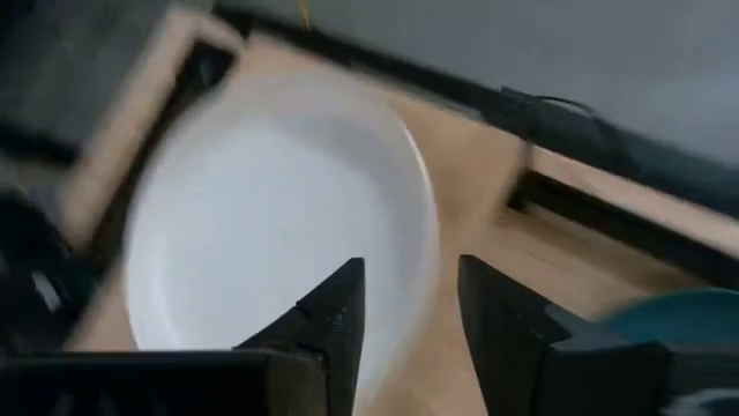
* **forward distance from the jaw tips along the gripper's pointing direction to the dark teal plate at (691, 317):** 11.2 cm.
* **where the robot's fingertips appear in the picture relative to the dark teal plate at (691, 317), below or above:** Above.
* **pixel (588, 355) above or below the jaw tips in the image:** Below.
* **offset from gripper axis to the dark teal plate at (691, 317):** Right: 20.2 cm and down: 9.9 cm.
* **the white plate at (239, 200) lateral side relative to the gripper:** Left.
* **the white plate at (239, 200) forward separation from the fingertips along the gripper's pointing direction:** 10.2 cm.
